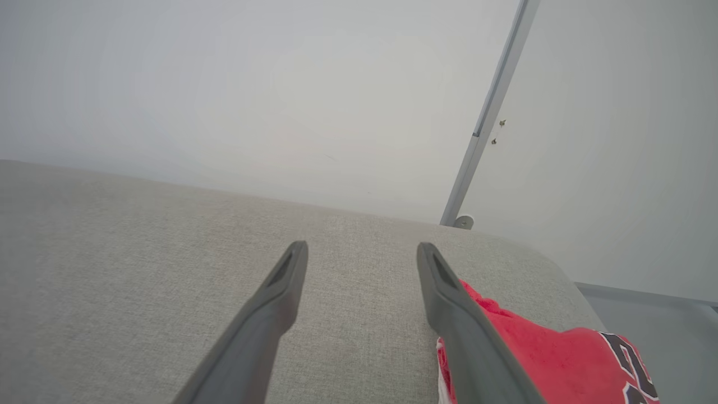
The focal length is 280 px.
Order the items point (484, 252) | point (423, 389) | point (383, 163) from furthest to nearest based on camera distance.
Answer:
point (383, 163) > point (484, 252) > point (423, 389)

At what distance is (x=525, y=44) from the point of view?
0.49 m

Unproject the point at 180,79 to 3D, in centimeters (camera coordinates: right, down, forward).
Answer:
(-31.7, -21.4, 48.5)

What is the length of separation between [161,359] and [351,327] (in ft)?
0.50

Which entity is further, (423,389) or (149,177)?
(149,177)

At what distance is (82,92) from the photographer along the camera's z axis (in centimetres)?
49.7

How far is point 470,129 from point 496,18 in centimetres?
18.4

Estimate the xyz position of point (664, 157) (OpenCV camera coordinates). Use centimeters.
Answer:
(69.6, -9.6, 59.6)

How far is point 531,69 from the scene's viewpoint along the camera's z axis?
1.675 feet

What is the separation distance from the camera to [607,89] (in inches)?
20.76

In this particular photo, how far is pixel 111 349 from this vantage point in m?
0.20

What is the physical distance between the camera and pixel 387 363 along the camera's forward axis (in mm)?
230

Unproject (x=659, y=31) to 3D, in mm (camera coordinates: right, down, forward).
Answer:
(560, -313, 476)

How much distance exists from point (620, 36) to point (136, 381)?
82.4 cm

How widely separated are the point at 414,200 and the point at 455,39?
31.0cm

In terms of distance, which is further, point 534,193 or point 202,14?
point 534,193

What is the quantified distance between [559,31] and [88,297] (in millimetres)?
753

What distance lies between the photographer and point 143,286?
25.1 cm

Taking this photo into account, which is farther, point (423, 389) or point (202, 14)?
point (202, 14)

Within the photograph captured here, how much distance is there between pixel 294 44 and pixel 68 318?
45.0cm

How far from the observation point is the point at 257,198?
0.42 metres

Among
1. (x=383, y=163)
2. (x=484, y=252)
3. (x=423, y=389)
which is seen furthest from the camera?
(x=383, y=163)

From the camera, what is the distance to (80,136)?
54.0 cm
